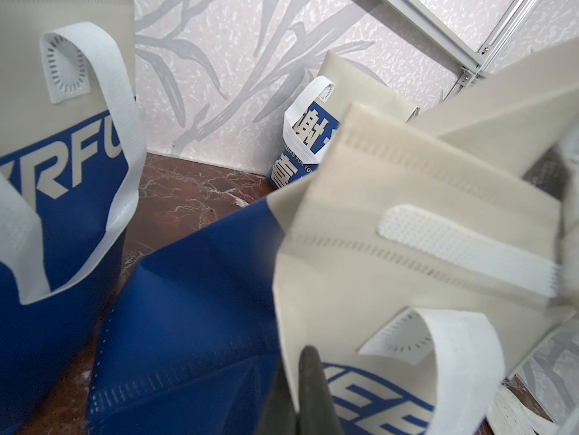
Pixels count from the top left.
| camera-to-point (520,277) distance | 79 millimetres |
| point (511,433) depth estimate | 371 millimetres |
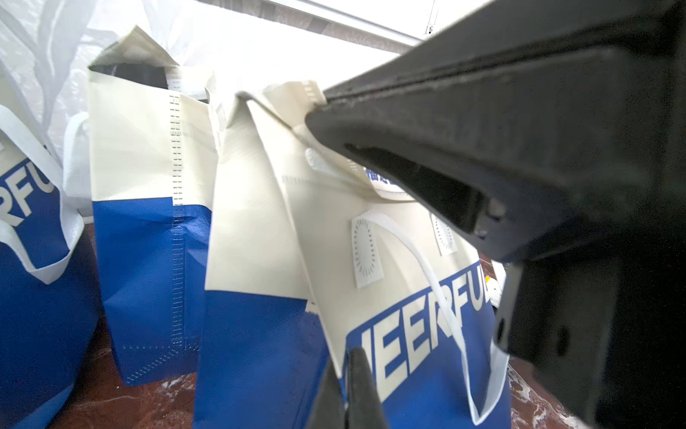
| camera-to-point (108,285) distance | 202 millimetres |
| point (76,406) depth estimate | 239 millimetres |
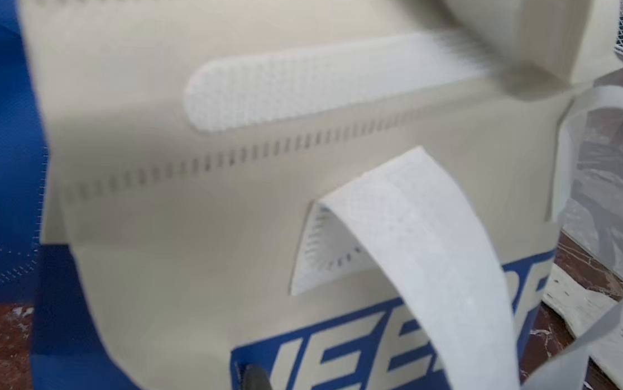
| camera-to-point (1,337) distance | 214 millimetres |
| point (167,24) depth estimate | 46 millimetres |
